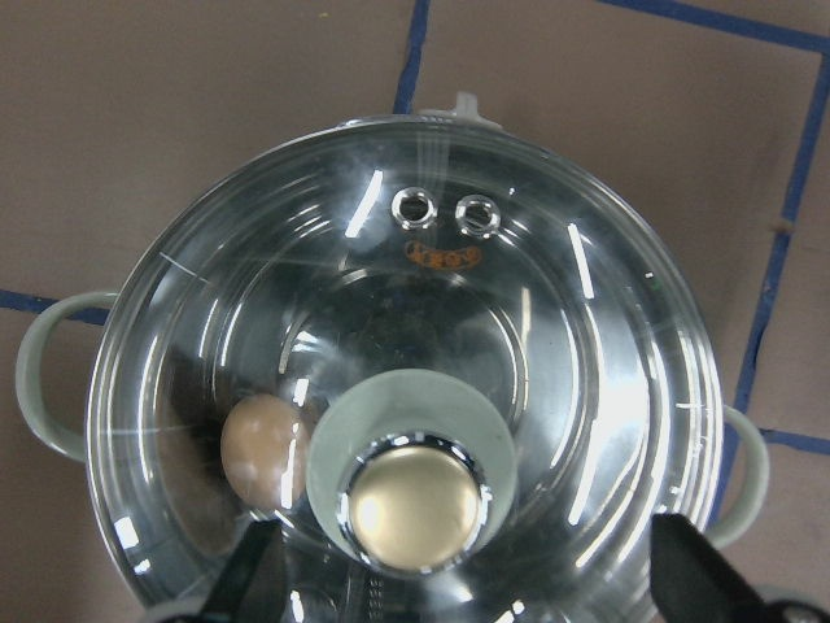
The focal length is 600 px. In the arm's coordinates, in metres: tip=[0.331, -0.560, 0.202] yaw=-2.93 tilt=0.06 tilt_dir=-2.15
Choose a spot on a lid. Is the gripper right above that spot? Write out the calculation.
Lid: at (416, 304)
Spot straight below the gripper: (460, 520)
Offset right in the image ≈ -0.007 m
Offset up in the image ≈ 0.055 m
Image right, in the arm's axes = (cos(yaw), sin(yaw)) = (cos(-2.93), sin(-2.93)) = (-0.978, -0.210)
Image up, in the arm's axes = (-sin(yaw), cos(yaw)) = (0.210, -0.978)
Move = offset right · image right + offset up · image up = -0.007 · (-0.978, -0.210) + 0.055 · (0.210, -0.978) = (0.018, -0.052) m
Target = tip + move = (0.331, -0.560) + (0.018, -0.052) = (0.349, -0.612) m
Distance to move = √(0.018² + (-0.052)²) = 0.055 m
Lined up (within 0.02 m)? 0.055 ≥ 0.02, so no
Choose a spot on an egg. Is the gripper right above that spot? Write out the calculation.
Egg: at (263, 451)
Spot straight below the gripper: (460, 520)
Offset right in the image ≈ -0.079 m
Offset up in the image ≈ -0.011 m (measured parallel to the ground, though from here the point appears above the landing spot)
Image right, in the arm's axes = (cos(yaw), sin(yaw)) = (cos(-2.93), sin(-2.93)) = (-0.978, -0.210)
Image up, in the arm's axes = (-sin(yaw), cos(yaw)) = (0.210, -0.978)
Move = offset right · image right + offset up · image up = -0.079 · (-0.978, -0.210) + (-0.011) · (0.210, -0.978) = (0.075, 0.027) m
Target = tip + move = (0.331, -0.560) + (0.075, 0.027) = (0.406, -0.533) m
Distance to move = √(0.075² + 0.027²) = 0.080 m
Lined up (within 0.02 m)? 0.080 ≥ 0.02, so no
